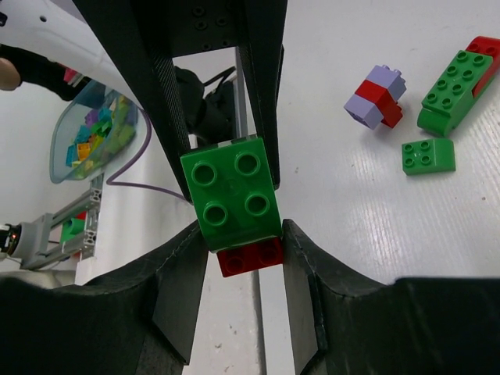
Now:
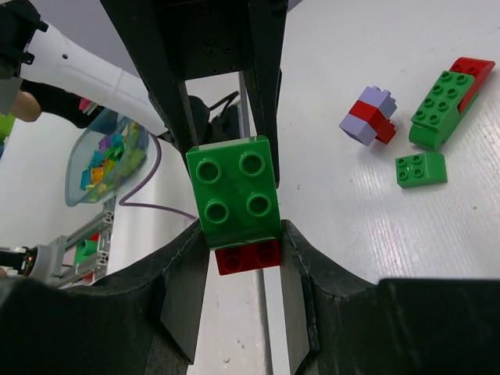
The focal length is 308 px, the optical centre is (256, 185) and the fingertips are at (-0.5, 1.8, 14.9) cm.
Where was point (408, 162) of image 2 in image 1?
[416, 148]
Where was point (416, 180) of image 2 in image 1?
[423, 168]
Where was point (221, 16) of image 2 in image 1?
out of view
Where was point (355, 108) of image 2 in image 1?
[362, 89]
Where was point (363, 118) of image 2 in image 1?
[371, 99]
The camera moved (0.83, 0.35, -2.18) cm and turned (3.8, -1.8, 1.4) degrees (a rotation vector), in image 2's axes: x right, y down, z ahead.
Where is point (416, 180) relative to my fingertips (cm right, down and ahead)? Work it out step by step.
In image 1: (423, 168)
Lens distortion: small
Without the rotation = (423, 168) rotated by (-3.8, 1.8, -1.4) degrees = (435, 184)
Parallax in x = 435 - 416 = 19 px
Pixels from centre = 435 - 256 = 179 px
Depth = (focal length · move right - pixels from centre · move ahead) / parallax = (308 · 0.83 - 179 · (-2.18)) / 19 = (255.64 - (-390.22)) / 19 = 645.86 / 19 = 34.0 cm
Right of the camera ≈ 17.9 cm
Down from the camera ≈ -0.6 cm
From the fingertips = (right, down, depth) - fingertips = (17.9, -0.6, 34.0) - (-0.5, 1.8, 14.9) = (18.4, -2.4, 19.1) cm
Is that point where the fingertips would close? no
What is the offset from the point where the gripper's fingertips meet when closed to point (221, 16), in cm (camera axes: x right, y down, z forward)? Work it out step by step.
In image 1: out of view, so can't triangulate
Estimated depth ≈ 14.0 cm
Right of the camera = (x - centre x) · depth / focal length = (221 - 256) · 14.0 / 308 = -1.6 cm
Down from the camera = (y - centre y) · depth / focal length = (16 - 185) · 14.0 / 308 = -7.7 cm
From the fingertips = (right, down, depth) - fingertips = (-1.6, -7.7, 14.0) - (-0.5, 1.8, 14.9) = (-1.1, -9.5, -0.9) cm
Is that point where the fingertips would close? no
